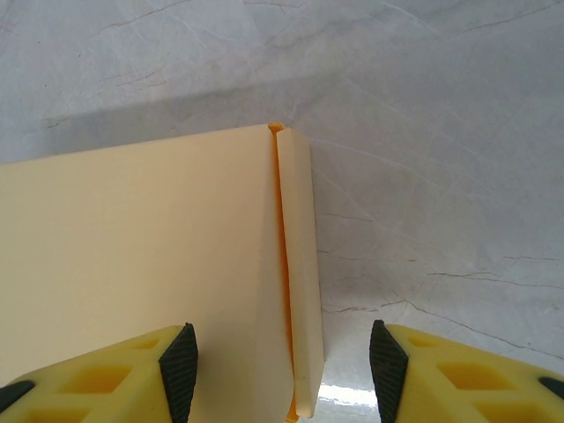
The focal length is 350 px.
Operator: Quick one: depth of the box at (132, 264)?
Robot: It's about 11.5 cm away.
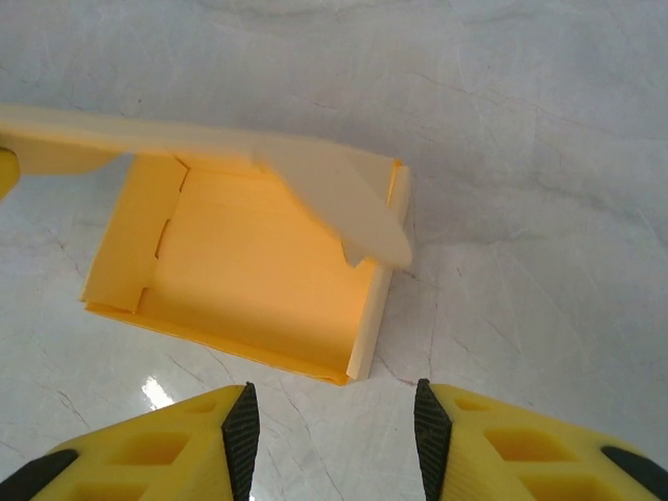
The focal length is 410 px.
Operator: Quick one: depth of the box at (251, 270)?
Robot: It's about 23.8 cm away.
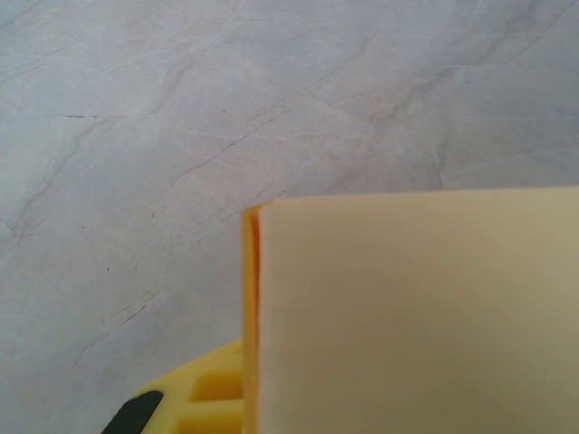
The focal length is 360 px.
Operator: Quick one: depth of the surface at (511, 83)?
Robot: It's about 17.4 cm away.
